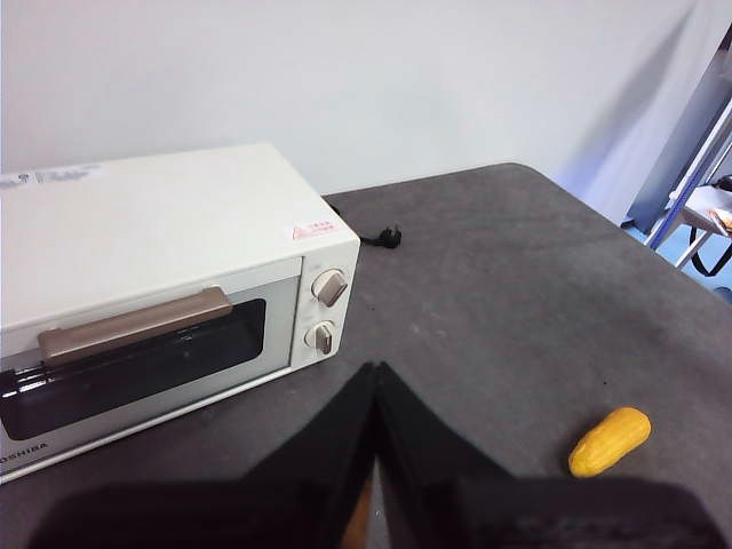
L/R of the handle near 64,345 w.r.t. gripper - Left
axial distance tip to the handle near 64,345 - 22.3 cm
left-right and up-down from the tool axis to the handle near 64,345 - 22.0 cm left, 10.5 cm down
